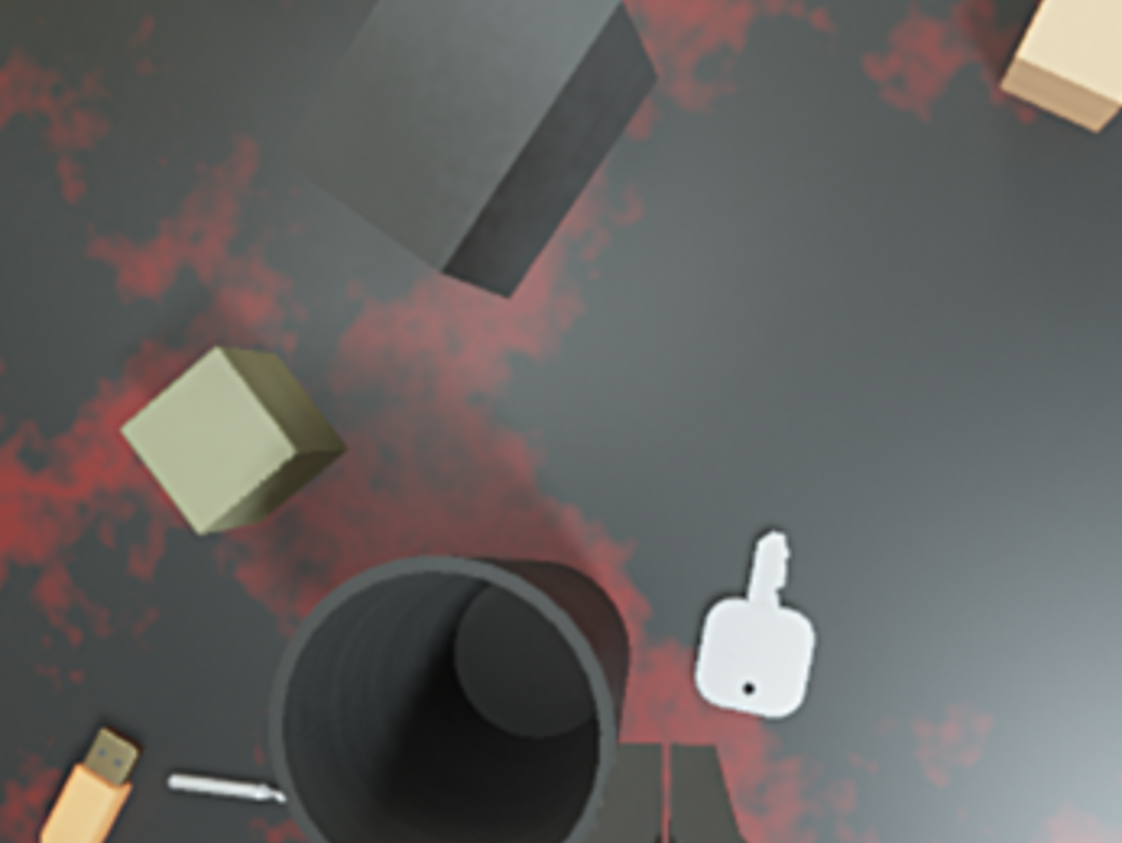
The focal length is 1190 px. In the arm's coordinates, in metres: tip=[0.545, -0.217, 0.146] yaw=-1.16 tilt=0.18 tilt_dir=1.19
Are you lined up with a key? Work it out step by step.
Key: at (757, 643)
Going straight down, the gripper lands at: (737, 618)
Error right in the image ≈ 0.005 m
Error up in the image ≈ -0.006 m
Image right, in the arm's axes = (cos(yaw), sin(yaw)) = (cos(-1.16), sin(-1.16)) = (0.399, -0.917)
Image up, in the arm's axes = (-sin(yaw), cos(yaw)) = (0.917, 0.399)
Move = error right × image right + error up × image up = 0.005 × (0.399, -0.917) + (-0.006) × (0.917, 0.399) = (-0.004, -0.007) m
Goal = tip + move = (0.545, -0.217) + (-0.004, -0.007) = (0.541, -0.224) m
Distance to move = √((-0.004)² + (-0.007)²) = 0.008 m
Lined up (within 0.02 m)? 0.008 < 0.02, so yes
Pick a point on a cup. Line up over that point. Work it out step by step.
Cup: at (452, 724)
Going straight down, the gripper lands at: (737, 618)
Error right in the image ≈ -0.072 m
Error up in the image ≈ -0.027 m
Image right, in the arm's axes = (cos(yaw), sin(yaw)) = (cos(-1.16), sin(-1.16)) = (0.399, -0.917)
Image up, in the arm's axes = (-sin(yaw), cos(yaw)) = (0.917, 0.399)
Move = error right × image right + error up × image up = -0.072 × (0.399, -0.917) + (-0.027) × (0.917, 0.399) = (-0.053, 0.055) m
Goal = tip + move = (0.545, -0.217) + (-0.053, 0.055) = (0.492, -0.162) m
Distance to move = √((-0.053)² + 0.055²) = 0.076 m
Lined up before moving (within 0.02 m)? 0.076 ≥ 0.02, so no
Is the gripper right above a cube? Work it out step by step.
Cube: at (235, 439)
Going straight down, the gripper lands at: (737, 618)
Error right in the image ≈ -0.122 m
Error up in the image ≈ 0.045 m
Image right, in the arm's axes = (cos(yaw), sin(yaw)) = (cos(-1.16), sin(-1.16)) = (0.399, -0.917)
Image up, in the arm's axes = (-sin(yaw), cos(yaw)) = (0.917, 0.399)
Move = error right × image right + error up × image up = -0.122 × (0.399, -0.917) + 0.045 × (0.917, 0.399) = (-0.007, 0.130) m
Goal = tip + move = (0.545, -0.217) + (-0.007, 0.130) = (0.538, -0.087) m
Distance to move = √((-0.007)² + 0.130²) = 0.130 m
Lined up (within 0.02 m)? 0.130 ≥ 0.02, so no
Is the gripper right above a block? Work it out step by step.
Block: at (475, 98)
Going straight down, the gripper lands at: (737, 618)
Error right in the image ≈ -0.054 m
Error up in the image ≈ 0.119 m
Image right, in the arm's axes = (cos(yaw), sin(yaw)) = (cos(-1.16), sin(-1.16)) = (0.399, -0.917)
Image up, in the arm's axes = (-sin(yaw), cos(yaw)) = (0.917, 0.399)
Move = error right × image right + error up × image up = -0.054 × (0.399, -0.917) + 0.119 × (0.917, 0.399) = (0.088, 0.097) m
Goal = tip + move = (0.545, -0.217) + (0.088, 0.097) = (0.633, -0.120) m
Distance to move = √(0.088² + 0.097²) = 0.131 m
Lined up (within 0.02 m)? 0.131 ≥ 0.02, so no
